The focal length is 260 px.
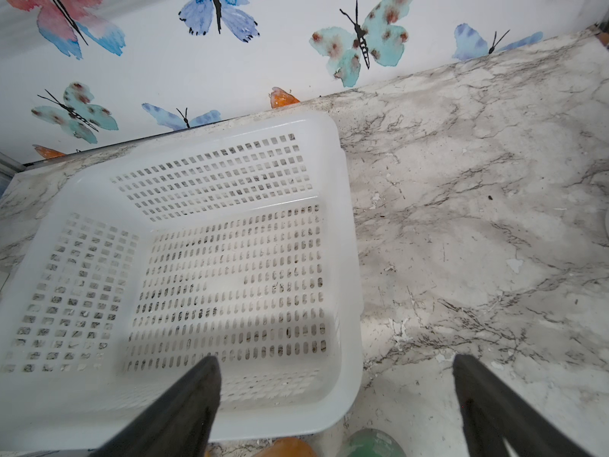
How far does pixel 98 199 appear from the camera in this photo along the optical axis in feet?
1.13

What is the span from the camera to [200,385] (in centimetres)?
8.9

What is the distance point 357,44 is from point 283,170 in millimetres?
225

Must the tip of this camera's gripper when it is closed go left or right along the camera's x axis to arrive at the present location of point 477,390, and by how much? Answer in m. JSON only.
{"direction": "right", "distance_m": 0.047}

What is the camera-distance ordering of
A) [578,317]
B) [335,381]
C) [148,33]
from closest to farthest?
1. [335,381]
2. [578,317]
3. [148,33]

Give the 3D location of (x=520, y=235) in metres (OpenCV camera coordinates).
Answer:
(0.231, 0.007, 0.250)

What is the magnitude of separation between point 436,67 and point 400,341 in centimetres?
38.9

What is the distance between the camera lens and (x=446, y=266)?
10.28 inches

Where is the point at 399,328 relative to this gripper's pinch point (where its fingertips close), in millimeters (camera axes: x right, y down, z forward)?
(87, 44, 156)

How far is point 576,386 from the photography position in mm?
190

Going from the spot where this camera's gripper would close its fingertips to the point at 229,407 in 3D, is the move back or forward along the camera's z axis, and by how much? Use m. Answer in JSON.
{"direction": "forward", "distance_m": 0.091}

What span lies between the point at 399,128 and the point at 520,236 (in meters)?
0.20

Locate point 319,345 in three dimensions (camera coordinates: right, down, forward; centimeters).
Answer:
(1.7, 11.2, 26.2)

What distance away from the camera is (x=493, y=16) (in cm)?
33.1

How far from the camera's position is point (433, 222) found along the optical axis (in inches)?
11.22

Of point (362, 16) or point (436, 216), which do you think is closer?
point (436, 216)

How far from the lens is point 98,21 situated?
39.3 centimetres

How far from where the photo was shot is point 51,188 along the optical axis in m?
0.55

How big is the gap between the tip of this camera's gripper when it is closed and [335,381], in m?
0.08

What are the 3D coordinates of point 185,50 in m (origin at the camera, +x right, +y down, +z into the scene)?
(-0.179, -0.254, 0.411)

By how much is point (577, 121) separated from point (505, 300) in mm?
239

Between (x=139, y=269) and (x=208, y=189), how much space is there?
0.14m

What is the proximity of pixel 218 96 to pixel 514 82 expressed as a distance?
18.37 inches

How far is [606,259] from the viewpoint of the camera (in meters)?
0.22

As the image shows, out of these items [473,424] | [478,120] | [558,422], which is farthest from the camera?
[478,120]

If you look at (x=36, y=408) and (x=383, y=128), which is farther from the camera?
(x=383, y=128)
